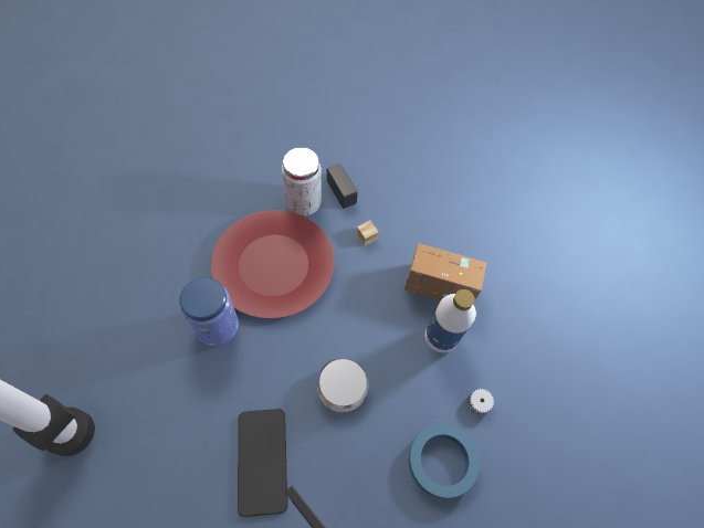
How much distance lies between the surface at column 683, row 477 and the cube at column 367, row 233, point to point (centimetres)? 66.6 centimeters.
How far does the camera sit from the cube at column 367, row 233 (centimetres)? 98.6 centimeters.
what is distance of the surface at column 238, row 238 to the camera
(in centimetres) 98.8 centimeters.
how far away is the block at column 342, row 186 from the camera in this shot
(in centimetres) 101.9 centimeters.
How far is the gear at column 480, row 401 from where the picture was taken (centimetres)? 85.6 centimeters.
